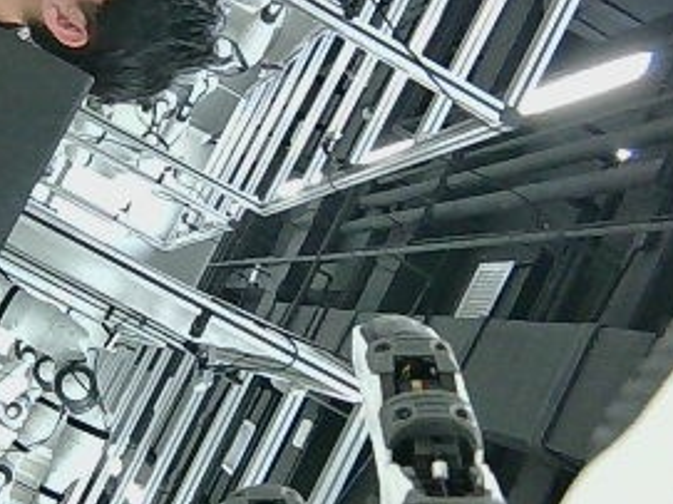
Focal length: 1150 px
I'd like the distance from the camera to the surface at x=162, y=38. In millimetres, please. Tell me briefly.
Close to 1218 mm.

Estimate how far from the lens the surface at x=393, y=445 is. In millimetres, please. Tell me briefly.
Depth: 195 mm.

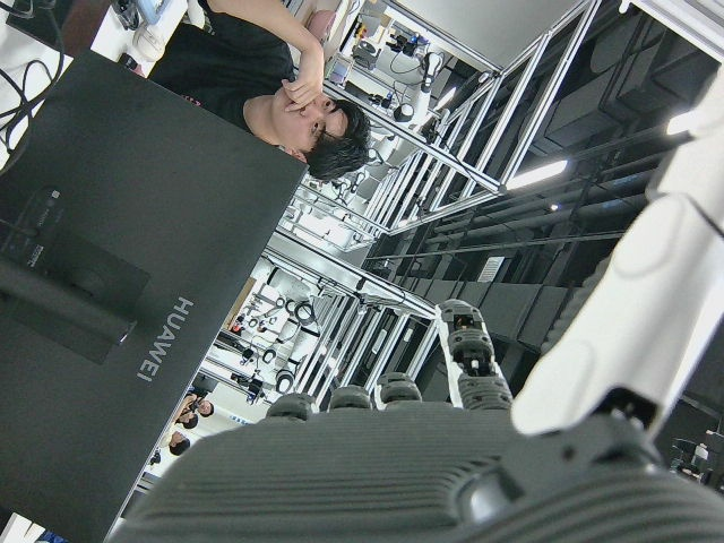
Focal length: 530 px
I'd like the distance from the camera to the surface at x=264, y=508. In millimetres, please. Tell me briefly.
Close to 74 mm.

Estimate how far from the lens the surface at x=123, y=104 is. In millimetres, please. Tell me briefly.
Depth: 635 mm.

